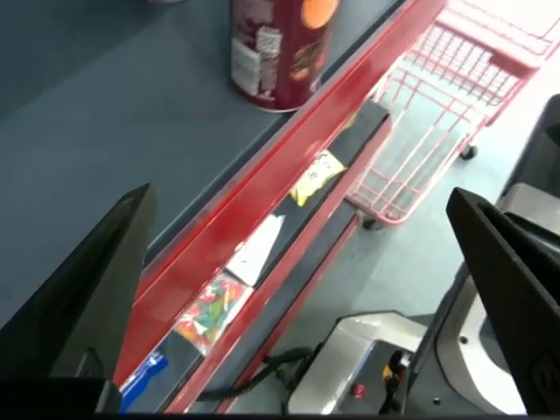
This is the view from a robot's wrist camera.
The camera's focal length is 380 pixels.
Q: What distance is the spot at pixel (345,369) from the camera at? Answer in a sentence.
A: The range from the camera to the spot at pixel (345,369) is 906 mm.
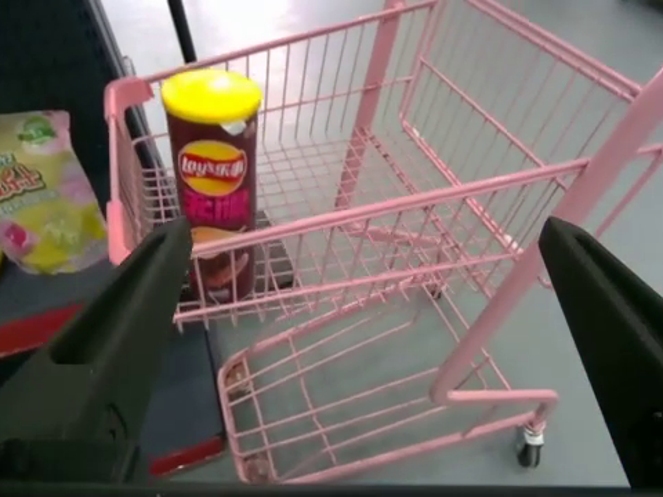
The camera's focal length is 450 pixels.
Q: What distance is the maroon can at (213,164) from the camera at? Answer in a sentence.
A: The range from the camera to the maroon can at (213,164) is 324 mm.
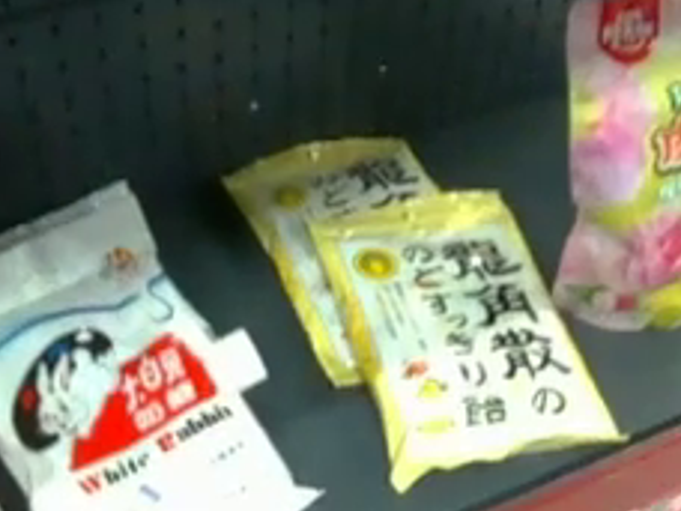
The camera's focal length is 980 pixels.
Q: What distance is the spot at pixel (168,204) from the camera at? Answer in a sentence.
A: The range from the camera to the spot at pixel (168,204) is 655 mm.
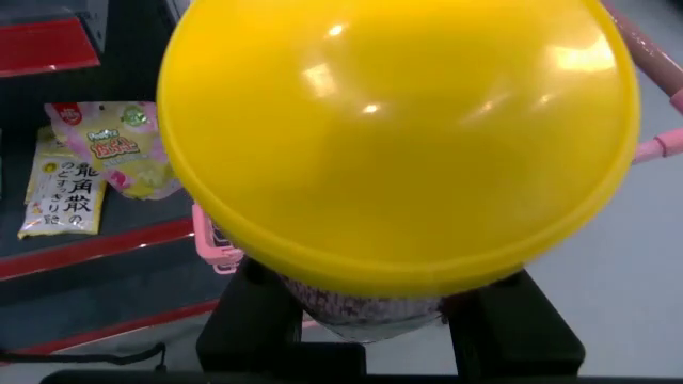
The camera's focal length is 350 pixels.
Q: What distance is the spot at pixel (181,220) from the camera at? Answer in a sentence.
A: The range from the camera to the spot at pixel (181,220) is 674 mm.
